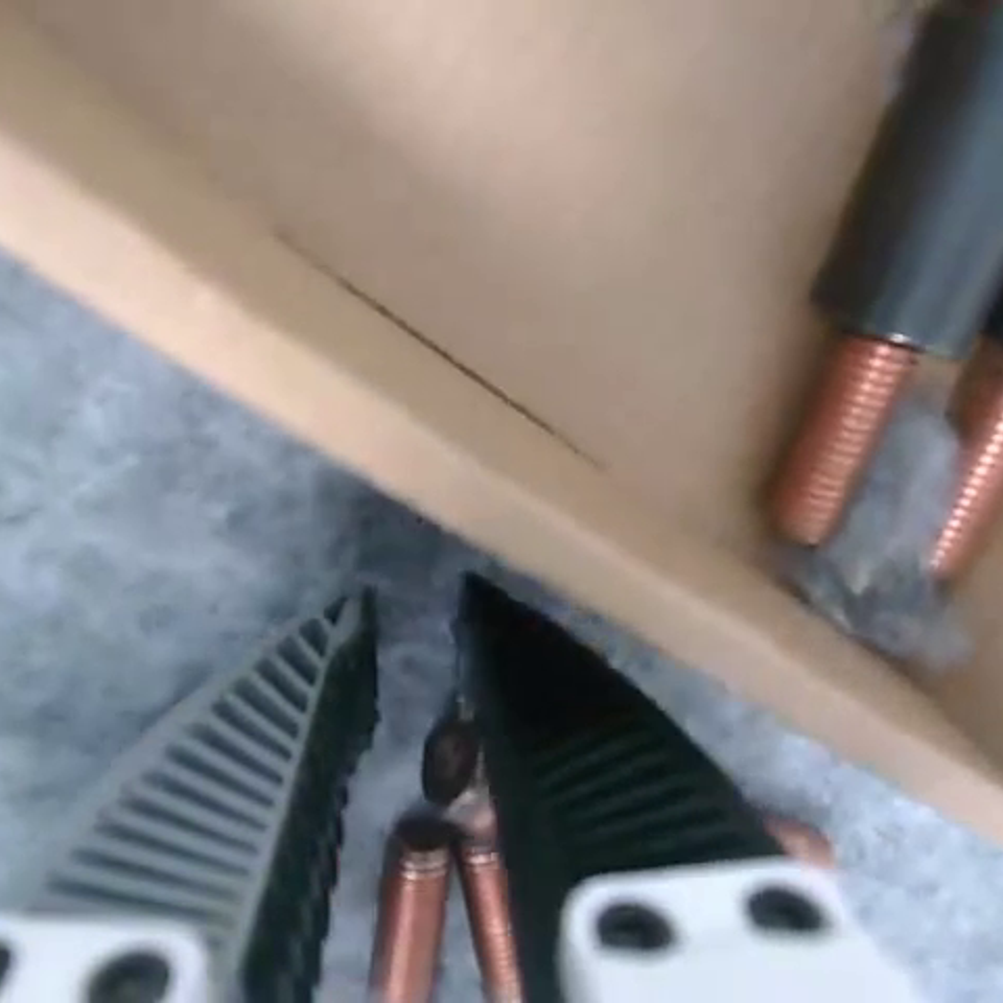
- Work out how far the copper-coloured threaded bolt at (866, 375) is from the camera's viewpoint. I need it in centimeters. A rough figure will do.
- It's 11cm away.
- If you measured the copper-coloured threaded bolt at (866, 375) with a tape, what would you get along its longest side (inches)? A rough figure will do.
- My estimate is 1in.
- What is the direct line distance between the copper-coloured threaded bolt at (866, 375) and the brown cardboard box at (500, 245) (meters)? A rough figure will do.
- Somewhere around 0.04m.
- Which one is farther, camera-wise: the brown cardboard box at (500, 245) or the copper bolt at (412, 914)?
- The copper bolt sits farther back.
